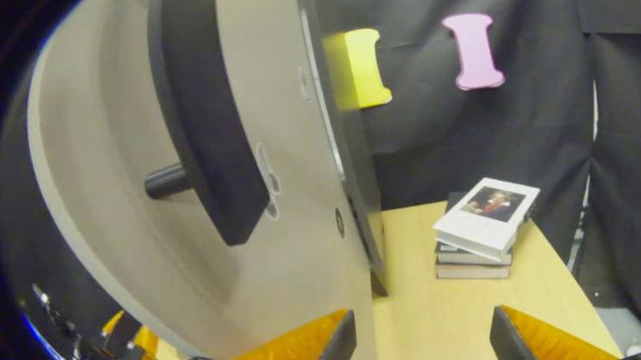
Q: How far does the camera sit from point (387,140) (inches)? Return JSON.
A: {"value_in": 31.8}
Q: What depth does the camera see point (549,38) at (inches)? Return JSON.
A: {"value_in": 21.3}
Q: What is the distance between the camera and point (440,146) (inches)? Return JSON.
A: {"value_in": 30.5}
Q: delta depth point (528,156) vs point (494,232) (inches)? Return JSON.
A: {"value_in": 9.7}
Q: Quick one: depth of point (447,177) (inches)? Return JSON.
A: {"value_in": 31.8}
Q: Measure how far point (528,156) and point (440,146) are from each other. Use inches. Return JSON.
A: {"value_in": 11.6}
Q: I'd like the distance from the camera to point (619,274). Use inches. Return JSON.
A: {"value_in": 21.0}
